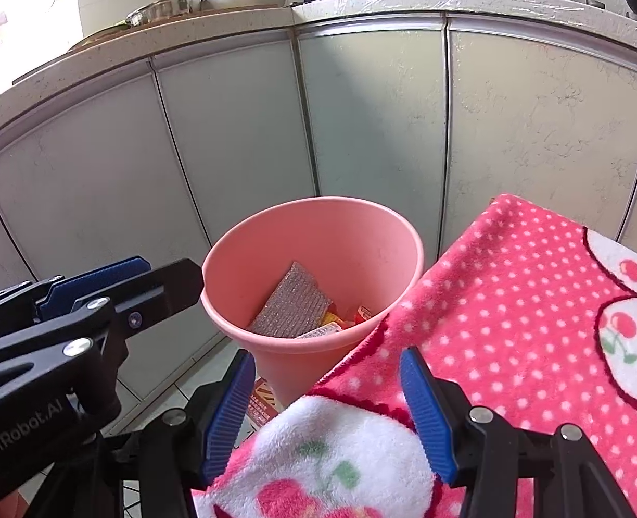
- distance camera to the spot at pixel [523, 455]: 5.6 cm.
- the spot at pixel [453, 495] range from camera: 12.6 cm.
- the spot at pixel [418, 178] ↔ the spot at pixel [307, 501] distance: 65.5 cm.
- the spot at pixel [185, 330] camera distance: 70.2 cm.
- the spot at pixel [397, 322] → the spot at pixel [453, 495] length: 11.8 cm.
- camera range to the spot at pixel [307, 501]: 13.6 cm.
